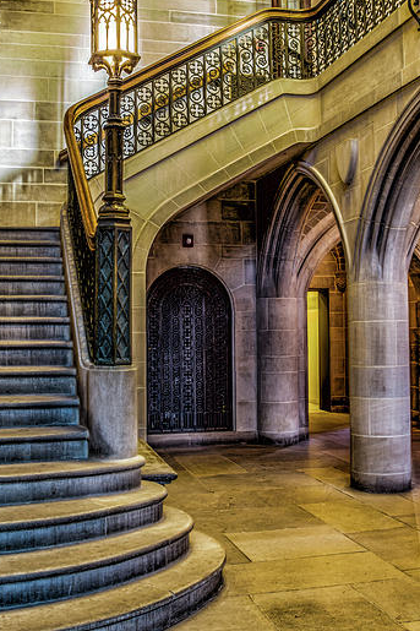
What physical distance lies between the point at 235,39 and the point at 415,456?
5358 mm

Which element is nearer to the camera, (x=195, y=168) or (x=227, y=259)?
(x=195, y=168)

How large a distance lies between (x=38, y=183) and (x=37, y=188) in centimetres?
7

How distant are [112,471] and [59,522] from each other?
0.62 m

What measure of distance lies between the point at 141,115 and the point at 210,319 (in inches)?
115

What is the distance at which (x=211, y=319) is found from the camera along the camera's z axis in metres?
10.2

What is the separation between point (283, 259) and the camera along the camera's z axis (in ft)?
32.6

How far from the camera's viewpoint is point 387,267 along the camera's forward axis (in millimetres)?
7056

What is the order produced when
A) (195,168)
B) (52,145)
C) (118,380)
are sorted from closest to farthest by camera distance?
1. (118,380)
2. (195,168)
3. (52,145)

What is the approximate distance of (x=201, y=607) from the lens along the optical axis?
13.2 feet

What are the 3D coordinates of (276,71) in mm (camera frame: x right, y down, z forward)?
(745, -2754, 8299)

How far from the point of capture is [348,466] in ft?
27.7

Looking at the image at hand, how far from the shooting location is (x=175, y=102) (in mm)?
8514

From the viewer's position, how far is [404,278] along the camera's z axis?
280 inches

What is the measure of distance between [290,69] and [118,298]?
4508 millimetres

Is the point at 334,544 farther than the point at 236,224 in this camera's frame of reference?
No

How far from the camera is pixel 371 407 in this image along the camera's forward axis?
699 cm

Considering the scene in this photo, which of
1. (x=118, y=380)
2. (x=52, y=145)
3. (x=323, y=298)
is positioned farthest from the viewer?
(x=323, y=298)

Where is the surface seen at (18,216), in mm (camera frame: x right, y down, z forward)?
(-2565, -1334, 9844)

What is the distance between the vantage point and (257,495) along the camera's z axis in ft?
22.5

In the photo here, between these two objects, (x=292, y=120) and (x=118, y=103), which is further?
(x=292, y=120)

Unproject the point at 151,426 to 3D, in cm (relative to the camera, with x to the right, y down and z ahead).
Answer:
(-79, 149, 995)

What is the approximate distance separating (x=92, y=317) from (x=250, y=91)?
3.89m
